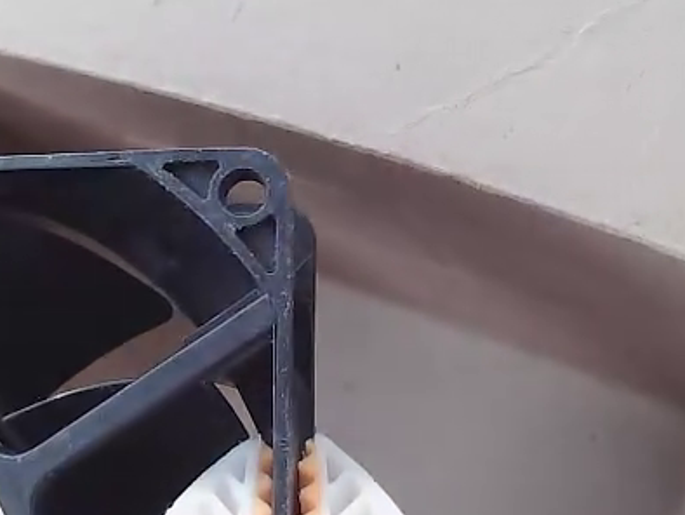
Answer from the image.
point-to-point distance the spot at pixel (475, 498)–the spot at pixel (621, 435) (millimeters)	34
lens-to-spot at pixel (381, 348) distance (millimeters)	214
the spot at pixel (437, 510) distance from viewpoint (millimeters)	199
distance from the spot at pixel (360, 327) to the spot at pixel (525, 388) (millimeters)	40
3D dist the spot at pixel (386, 341) to the spot at pixel (381, 348) (millimeters)	2
